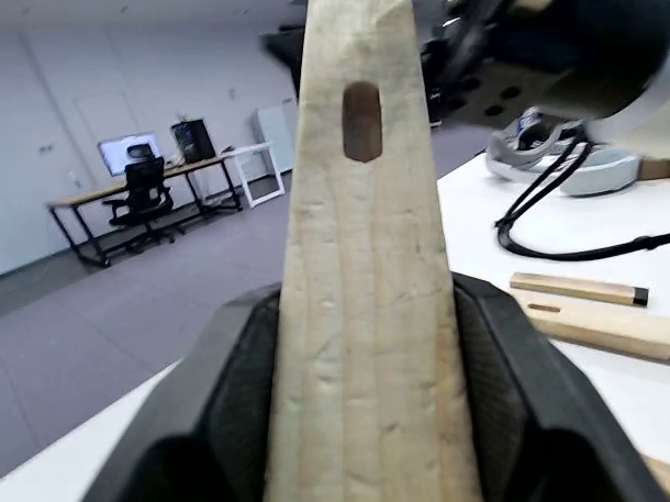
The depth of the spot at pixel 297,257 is 8.1 centimetres.
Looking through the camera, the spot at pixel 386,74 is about 9.6 centimetres away.
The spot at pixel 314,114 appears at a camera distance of 9.4 centimetres.
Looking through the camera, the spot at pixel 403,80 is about 9.5 centimetres away.
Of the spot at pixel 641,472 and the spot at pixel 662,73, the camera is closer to the spot at pixel 641,472.
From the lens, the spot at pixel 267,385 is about 6.7 centimetres away.
